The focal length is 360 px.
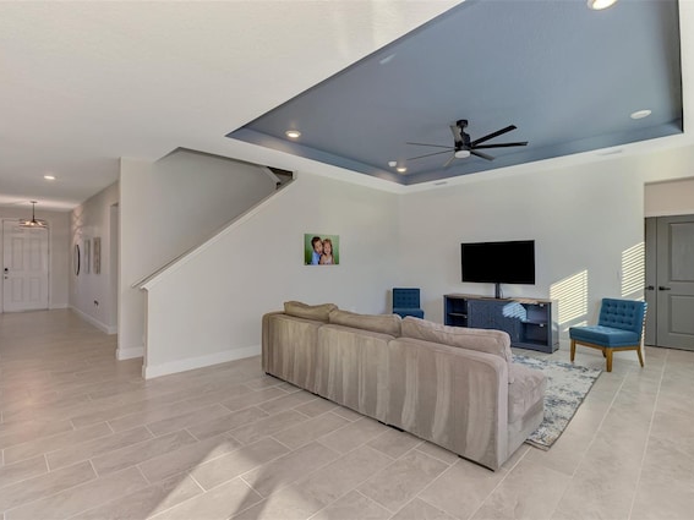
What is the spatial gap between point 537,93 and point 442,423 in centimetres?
316

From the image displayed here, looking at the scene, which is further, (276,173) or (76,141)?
(276,173)

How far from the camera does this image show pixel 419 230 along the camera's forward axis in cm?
720

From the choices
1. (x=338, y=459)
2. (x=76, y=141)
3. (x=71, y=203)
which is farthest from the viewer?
(x=71, y=203)

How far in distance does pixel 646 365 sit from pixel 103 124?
22.6 feet

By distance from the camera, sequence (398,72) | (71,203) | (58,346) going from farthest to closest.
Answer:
1. (71,203)
2. (58,346)
3. (398,72)

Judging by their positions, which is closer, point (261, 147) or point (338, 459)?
point (338, 459)

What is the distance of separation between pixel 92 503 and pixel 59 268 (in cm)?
1017

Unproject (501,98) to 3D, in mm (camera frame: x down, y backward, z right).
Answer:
(-1616, -3517, 1544)

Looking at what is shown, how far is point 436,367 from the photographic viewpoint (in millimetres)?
2507

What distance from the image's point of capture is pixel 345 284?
21.1 feet

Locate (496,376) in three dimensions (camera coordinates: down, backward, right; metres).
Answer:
(0.73, -2.20, 0.93)

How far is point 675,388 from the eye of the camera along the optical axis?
362 cm

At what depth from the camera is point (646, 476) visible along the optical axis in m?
2.17

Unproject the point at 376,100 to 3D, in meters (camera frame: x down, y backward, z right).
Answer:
(-1.62, -3.62, 0.30)

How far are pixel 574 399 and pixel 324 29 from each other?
379 cm

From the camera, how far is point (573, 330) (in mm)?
4607

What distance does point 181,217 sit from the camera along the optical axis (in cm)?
569

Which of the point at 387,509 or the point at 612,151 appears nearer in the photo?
the point at 387,509

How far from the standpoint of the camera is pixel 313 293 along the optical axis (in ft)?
19.6

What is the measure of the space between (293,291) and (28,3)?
14.0ft

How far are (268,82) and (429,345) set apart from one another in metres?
2.35

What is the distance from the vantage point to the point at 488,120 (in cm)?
408
